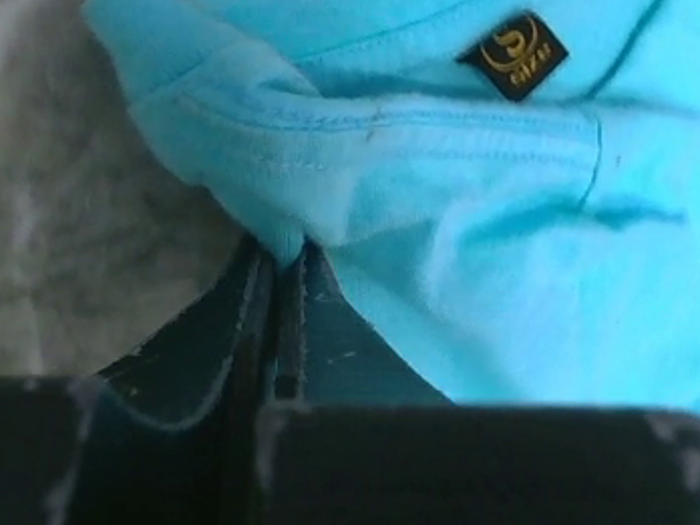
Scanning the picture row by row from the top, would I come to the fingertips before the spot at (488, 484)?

Yes.

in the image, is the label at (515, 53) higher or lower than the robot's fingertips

Higher.

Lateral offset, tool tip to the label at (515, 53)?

Right: 4.7 centimeters.

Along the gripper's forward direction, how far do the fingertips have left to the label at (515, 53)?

4.1 centimeters.

